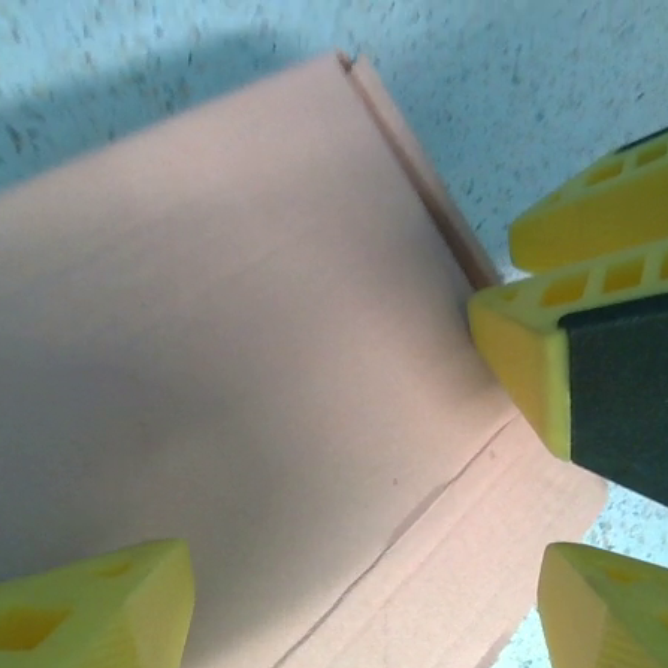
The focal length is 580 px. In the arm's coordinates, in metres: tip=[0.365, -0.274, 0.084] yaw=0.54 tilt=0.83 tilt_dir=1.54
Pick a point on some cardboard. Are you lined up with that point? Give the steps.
Cardboard: pixel (196, 336)
Going straight down, the gripper lands at: (296, 551)
Gap right in the picture ≈ -0.022 m
Gap up in the picture ≈ 0.041 m
Picture right, in the arm's axes = (cos(yaw), sin(yaw)) = (cos(0.54), sin(0.54)) = (0.858, 0.514)
Picture up, in the arm's axes = (-sin(yaw), cos(yaw)) = (-0.514, 0.858)
Move = gap right × picture right + gap up × picture up = -0.022 × (0.858, 0.514) + 0.041 × (-0.514, 0.858) = (-0.040, 0.024) m
New position = tip + move = (0.365, -0.274) + (-0.040, 0.024) = (0.325, -0.250) m
Distance to move = √((-0.040)² + 0.024²) = 0.047 m
Lined up (within 0.02 m)? 0.047 ≥ 0.02, so no
